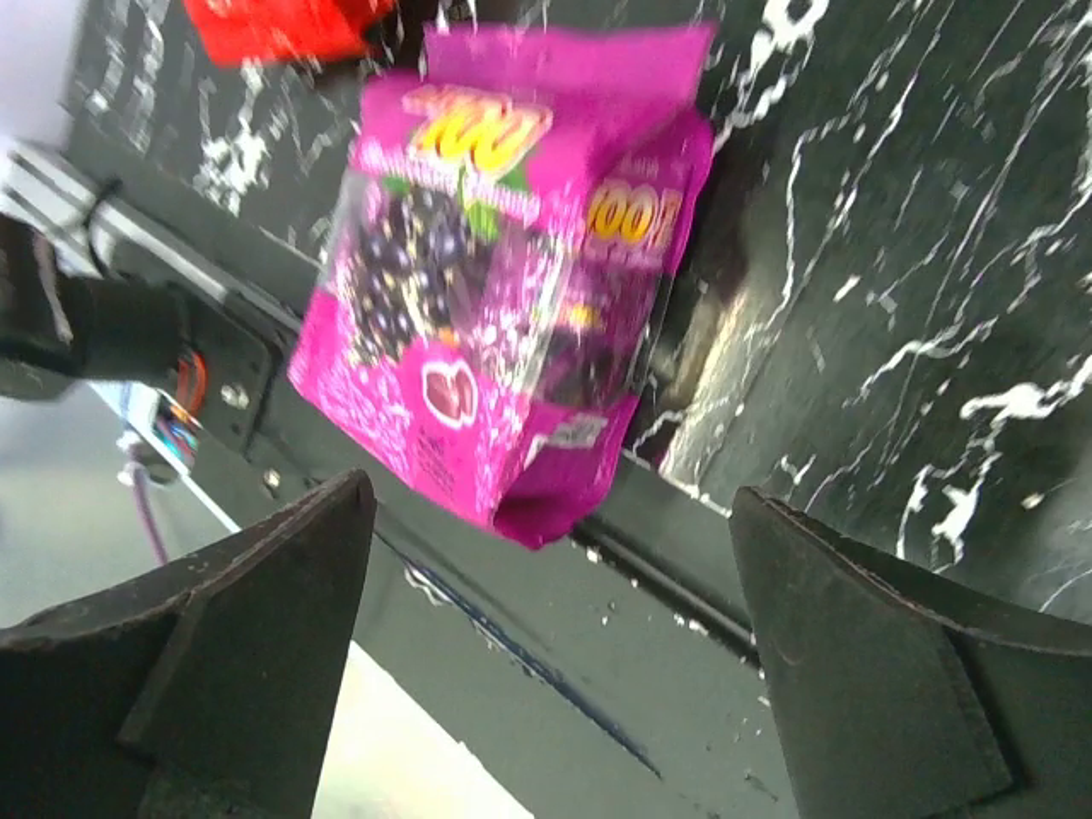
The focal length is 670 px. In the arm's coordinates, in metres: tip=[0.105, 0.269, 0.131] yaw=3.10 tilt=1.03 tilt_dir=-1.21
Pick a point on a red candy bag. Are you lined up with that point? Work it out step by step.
Red candy bag: at (241, 29)
Where the gripper would land if it went straight down: (725, 476)
Offset right in the image: about -0.241 m
Offset up in the image: about 0.232 m
Image right, in the arm's axes = (cos(yaw), sin(yaw)) = (cos(3.10), sin(3.10)) = (-0.999, 0.042)
Image up, in the arm's axes = (-sin(yaw), cos(yaw)) = (-0.042, -0.999)
Move = offset right * image right + offset up * image up = -0.241 * (-0.999, 0.042) + 0.232 * (-0.042, -0.999) = (0.231, -0.242) m
New position = tip + move = (0.105, 0.269) + (0.231, -0.242) = (0.336, 0.027) m
Length of the move = sqrt(0.231^2 + (-0.242)^2) = 0.335 m
Lined up (within 0.02 m)? 0.335 >= 0.02, so no
